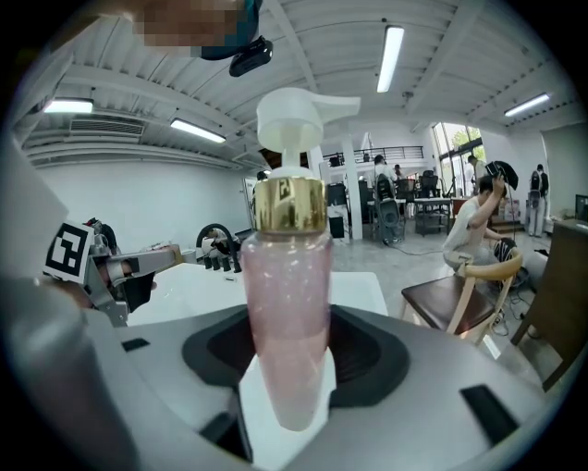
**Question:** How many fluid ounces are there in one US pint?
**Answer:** 16 US fluid ounces

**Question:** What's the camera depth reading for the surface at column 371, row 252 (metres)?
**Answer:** 2.20

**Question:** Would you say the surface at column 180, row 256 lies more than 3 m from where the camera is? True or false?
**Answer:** false

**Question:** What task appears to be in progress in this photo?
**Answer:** A gripper appears to be grasping and holding a pump bottle above a white table.

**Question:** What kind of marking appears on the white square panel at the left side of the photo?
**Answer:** A black-and-white fiducial marker pattern

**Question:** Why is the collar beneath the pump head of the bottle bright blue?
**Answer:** It is not blue; the collar is gold.

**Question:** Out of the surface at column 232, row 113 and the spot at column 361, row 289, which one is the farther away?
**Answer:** surface at column 232, row 113

